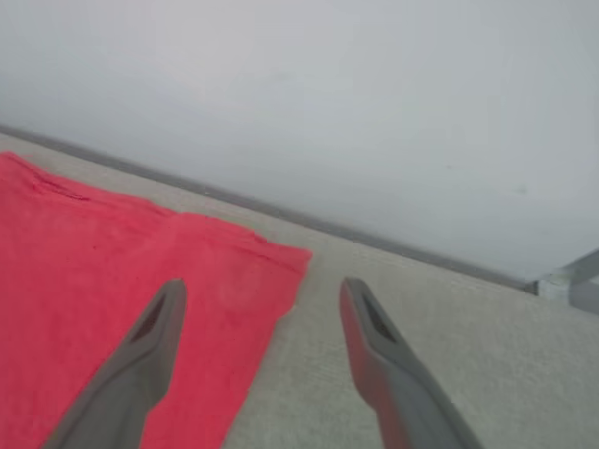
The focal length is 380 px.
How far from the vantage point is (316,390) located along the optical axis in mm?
233

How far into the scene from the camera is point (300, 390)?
0.759 feet

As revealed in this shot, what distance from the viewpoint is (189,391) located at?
0.221m

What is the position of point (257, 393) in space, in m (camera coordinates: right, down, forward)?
(-0.026, 0.102, 0.227)

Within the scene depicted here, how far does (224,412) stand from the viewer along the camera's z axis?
219 mm

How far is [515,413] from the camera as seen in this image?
0.247m

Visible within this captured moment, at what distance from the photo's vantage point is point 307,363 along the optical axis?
0.784 feet

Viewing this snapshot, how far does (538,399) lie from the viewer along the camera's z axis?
0.839ft

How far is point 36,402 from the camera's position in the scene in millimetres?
205

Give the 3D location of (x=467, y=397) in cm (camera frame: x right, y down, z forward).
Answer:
(10.2, 10.6, 24.3)

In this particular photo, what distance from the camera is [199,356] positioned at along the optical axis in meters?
0.231

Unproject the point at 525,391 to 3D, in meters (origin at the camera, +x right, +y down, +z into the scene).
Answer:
(0.143, 0.107, 0.255)
